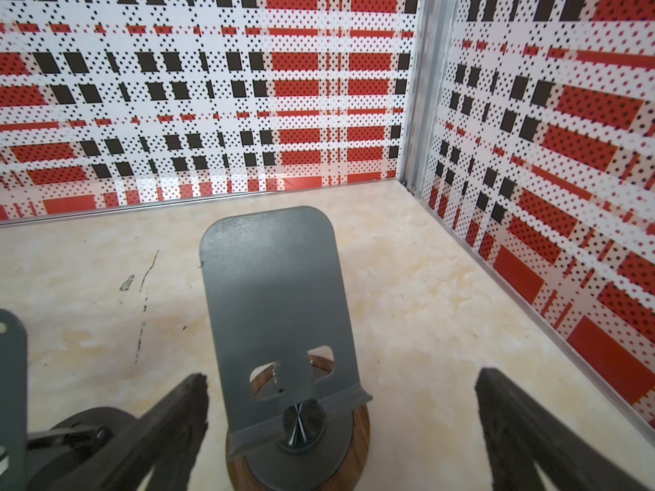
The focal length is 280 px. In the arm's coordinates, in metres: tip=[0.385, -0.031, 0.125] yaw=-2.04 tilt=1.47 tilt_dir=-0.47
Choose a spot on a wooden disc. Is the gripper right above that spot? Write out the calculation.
Wooden disc: at (236, 467)
Where the gripper would land: below the picture
Gap right in the picture ≈ -0.061 m
Gap up in the picture ≈ 0.019 m
Picture right, in the arm's axes = (cos(yaw), sin(yaw)) = (cos(-2.04), sin(-2.04)) = (-0.452, -0.892)
Picture up, in the arm's axes = (-sin(yaw), cos(yaw)) = (0.892, -0.452)
Move = gap right × picture right + gap up × picture up = -0.061 × (-0.452, -0.892) + 0.019 × (0.892, -0.452) = (0.045, 0.046) m
New position = tip + move = (0.385, -0.031) + (0.045, 0.046) = (0.430, 0.015) m
Distance to move = √(0.045² + 0.046²) = 0.064 m
Lined up (within 0.02 m)? 0.064 ≥ 0.02, so no
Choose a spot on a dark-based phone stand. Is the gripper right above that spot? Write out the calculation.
Dark-based phone stand: at (294, 279)
Where the gripper would land: below the picture
Gap right in the picture ≈ -0.023 m
Gap up in the picture ≈ 0.057 m
Picture right, in the arm's axes = (cos(yaw), sin(yaw)) = (cos(-2.04), sin(-2.04)) = (-0.452, -0.892)
Picture up, in the arm's axes = (-sin(yaw), cos(yaw)) = (0.892, -0.452)
Move = gap right × picture right + gap up × picture up = -0.023 × (-0.452, -0.892) + 0.057 × (0.892, -0.452) = (0.061, -0.005) m
New position = tip + move = (0.385, -0.031) + (0.061, -0.005) = (0.446, -0.036) m
Distance to move = √(0.061² + (-0.005)²) = 0.061 m
Lined up (within 0.02 m)? 0.061 ≥ 0.02, so no
